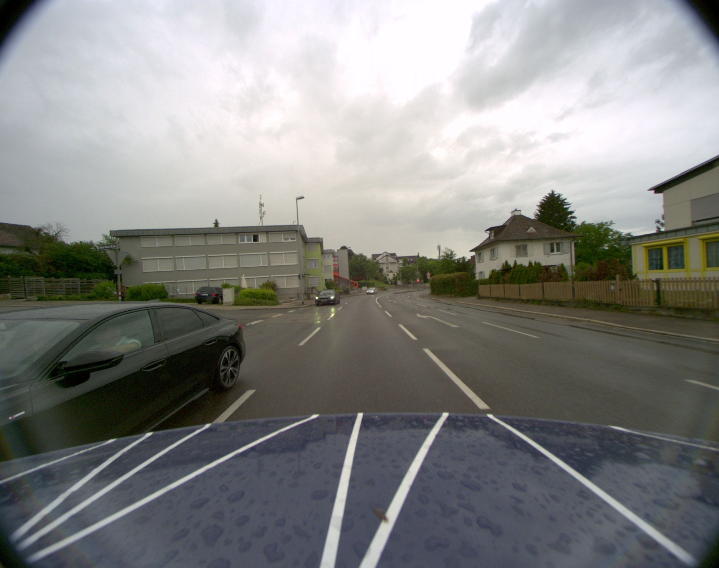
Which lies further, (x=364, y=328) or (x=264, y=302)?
(x=264, y=302)

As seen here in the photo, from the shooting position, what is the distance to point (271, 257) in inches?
1372

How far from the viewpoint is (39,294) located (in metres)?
20.2

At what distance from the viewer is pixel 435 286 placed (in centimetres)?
3732

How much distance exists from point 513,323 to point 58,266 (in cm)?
4245

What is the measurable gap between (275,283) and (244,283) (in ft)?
12.4

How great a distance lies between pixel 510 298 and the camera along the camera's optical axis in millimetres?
17743

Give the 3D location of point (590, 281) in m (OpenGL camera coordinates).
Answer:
(11.08, 0.26, -12.17)

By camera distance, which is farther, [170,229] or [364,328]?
[170,229]

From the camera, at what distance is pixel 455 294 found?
28004 mm

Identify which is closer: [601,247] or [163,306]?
[163,306]

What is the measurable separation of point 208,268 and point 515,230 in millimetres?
39220

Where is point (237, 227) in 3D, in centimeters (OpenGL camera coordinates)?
(-1641, 790, -3371)

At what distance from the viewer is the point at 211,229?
34126mm

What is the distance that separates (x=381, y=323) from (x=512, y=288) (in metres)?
11.5

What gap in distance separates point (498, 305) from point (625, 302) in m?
7.05

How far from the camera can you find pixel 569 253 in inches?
1119

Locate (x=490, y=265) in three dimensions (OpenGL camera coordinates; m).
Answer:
(16.75, 2.73, -32.56)

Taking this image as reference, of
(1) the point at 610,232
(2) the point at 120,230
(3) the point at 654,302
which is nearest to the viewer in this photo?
(3) the point at 654,302

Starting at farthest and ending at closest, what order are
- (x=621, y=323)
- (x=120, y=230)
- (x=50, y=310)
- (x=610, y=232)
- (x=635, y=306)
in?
(x=610, y=232)
(x=120, y=230)
(x=50, y=310)
(x=635, y=306)
(x=621, y=323)

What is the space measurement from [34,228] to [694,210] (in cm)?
5860

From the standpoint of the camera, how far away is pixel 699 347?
5.88m

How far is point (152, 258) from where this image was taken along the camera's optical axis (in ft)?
107
